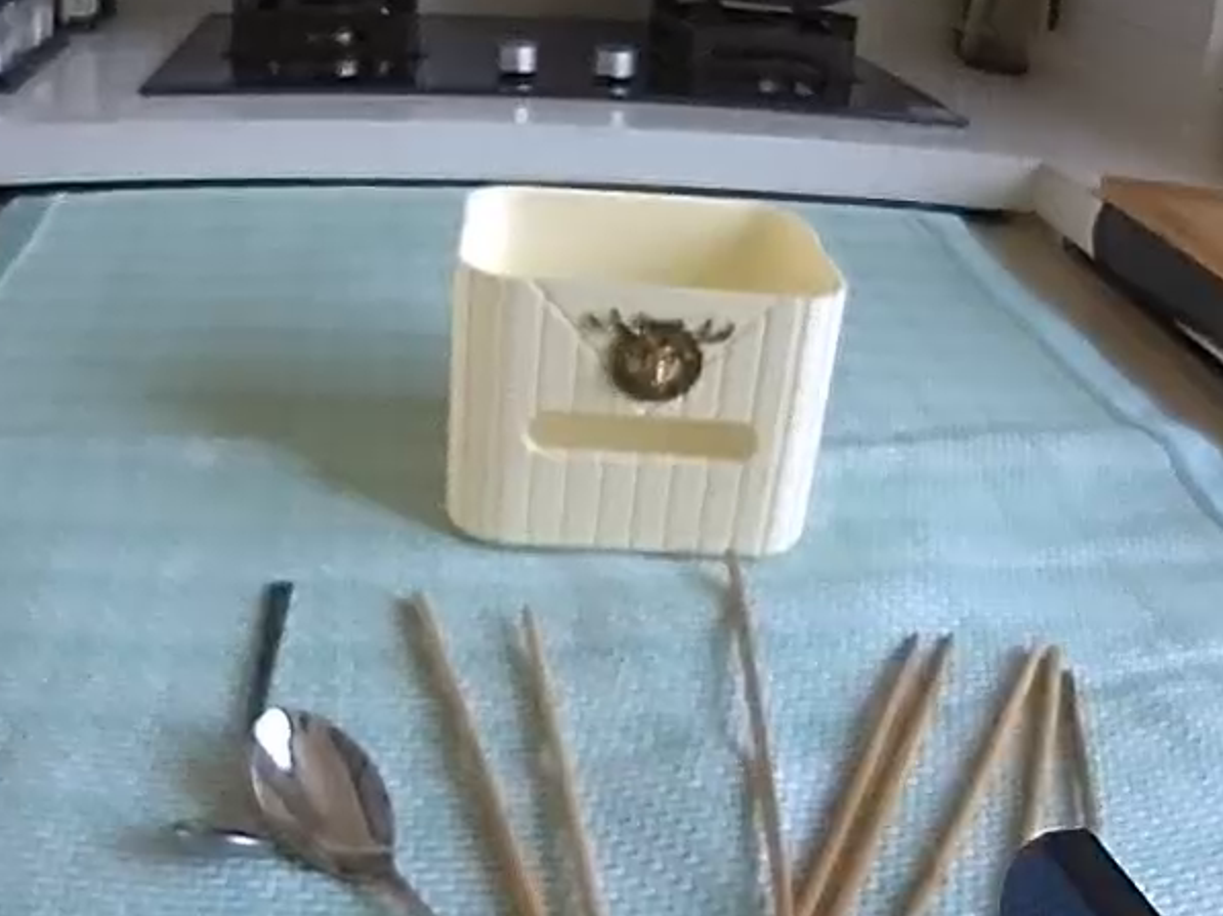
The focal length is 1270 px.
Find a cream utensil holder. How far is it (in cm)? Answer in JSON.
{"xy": [638, 347], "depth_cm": 50.4}
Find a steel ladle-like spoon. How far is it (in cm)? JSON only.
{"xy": [320, 789], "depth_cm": 39.3}
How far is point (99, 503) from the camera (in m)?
0.577
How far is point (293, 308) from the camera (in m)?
0.783
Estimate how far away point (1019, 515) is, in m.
0.596
